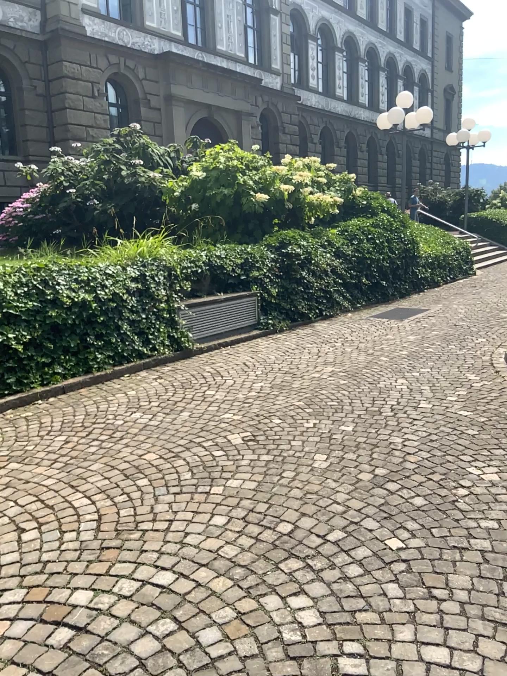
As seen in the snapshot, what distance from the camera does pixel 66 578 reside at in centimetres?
247

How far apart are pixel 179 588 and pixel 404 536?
3.64 ft

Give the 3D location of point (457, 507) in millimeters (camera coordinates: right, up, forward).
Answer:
(1086, -938, 2984)

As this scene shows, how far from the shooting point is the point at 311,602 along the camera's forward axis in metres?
2.30

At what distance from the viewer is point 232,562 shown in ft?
8.46

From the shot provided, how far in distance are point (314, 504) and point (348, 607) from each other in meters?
0.85

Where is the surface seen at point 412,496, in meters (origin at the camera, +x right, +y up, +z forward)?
(0.89, -0.92, 3.12)

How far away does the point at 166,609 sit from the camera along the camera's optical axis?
2.27 metres

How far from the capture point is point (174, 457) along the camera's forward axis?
3.84m

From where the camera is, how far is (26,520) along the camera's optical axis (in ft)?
9.76

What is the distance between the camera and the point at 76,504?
10.3ft

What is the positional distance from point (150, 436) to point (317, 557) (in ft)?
6.68

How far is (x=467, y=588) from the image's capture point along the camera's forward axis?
234 centimetres

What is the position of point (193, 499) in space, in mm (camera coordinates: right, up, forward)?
(-339, -958, 3193)

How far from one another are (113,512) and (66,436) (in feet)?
4.95

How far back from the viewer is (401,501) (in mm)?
3064
